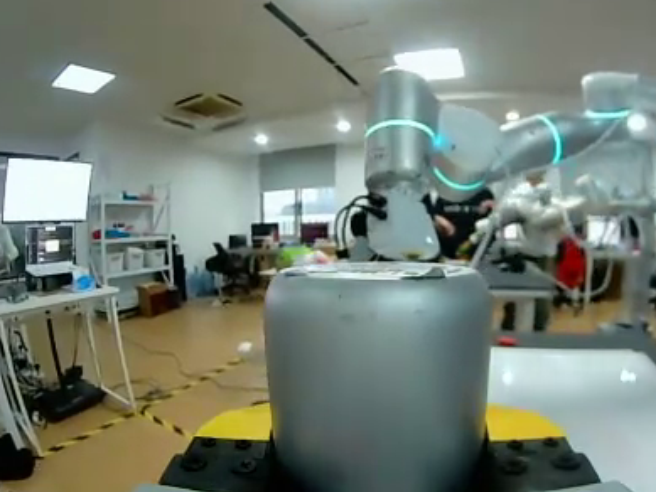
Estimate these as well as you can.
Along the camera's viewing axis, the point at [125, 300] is 4.1 metres out.
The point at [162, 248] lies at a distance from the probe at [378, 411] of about 5.2 metres.
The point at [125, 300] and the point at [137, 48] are 3.1 metres apart.
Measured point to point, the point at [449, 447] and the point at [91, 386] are 2.6 metres apart.
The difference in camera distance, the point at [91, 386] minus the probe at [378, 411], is 1.8 metres.
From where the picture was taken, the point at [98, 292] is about 1.6 metres away.
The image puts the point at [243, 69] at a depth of 3.1 metres.
